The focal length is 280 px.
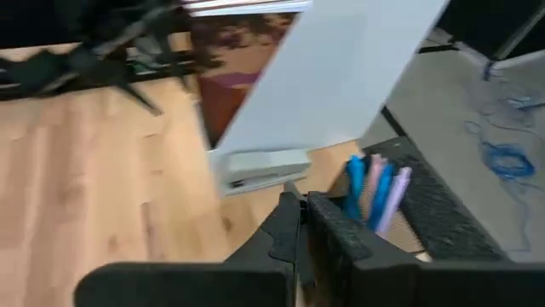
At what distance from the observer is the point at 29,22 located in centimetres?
72.5

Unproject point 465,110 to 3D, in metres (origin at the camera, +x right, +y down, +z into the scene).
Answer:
(1.312, -0.309, 1.879)

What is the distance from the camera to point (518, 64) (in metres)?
2.299

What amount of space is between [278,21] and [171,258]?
15.59 inches

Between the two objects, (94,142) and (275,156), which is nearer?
(275,156)

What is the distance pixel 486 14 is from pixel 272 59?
2.694 m

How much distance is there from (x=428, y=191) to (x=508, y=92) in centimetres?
193.6

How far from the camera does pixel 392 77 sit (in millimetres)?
350

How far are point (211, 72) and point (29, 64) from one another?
158 millimetres

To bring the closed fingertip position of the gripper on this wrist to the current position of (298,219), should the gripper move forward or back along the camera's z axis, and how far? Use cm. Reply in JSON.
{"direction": "back", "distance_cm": 3.0}

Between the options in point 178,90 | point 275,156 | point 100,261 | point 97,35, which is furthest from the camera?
point 178,90

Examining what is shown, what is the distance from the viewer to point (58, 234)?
451 millimetres

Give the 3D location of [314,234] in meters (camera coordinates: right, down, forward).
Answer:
(0.012, 0.024, 0.086)

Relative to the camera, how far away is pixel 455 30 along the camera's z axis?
234.9 cm

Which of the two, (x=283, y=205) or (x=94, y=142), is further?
(x=94, y=142)

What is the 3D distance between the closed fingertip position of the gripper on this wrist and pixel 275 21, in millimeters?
179

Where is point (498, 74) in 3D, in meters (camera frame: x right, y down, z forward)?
(1.792, -0.645, 2.182)

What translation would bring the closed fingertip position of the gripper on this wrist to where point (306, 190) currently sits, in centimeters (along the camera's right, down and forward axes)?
(3.3, 3.1, 27.6)

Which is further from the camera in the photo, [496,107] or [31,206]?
[496,107]

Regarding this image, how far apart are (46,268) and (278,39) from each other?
19.04 inches

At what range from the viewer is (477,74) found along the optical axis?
7.049 feet

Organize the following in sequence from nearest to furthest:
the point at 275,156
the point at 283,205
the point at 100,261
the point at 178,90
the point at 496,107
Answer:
the point at 283,205 → the point at 275,156 → the point at 100,261 → the point at 178,90 → the point at 496,107

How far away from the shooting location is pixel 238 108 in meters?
0.301

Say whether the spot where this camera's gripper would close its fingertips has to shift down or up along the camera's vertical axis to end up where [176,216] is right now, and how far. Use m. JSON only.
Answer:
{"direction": "down", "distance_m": 0.090}

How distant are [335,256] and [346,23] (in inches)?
9.38

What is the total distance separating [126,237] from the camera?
0.461 metres

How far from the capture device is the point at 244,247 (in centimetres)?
6.3
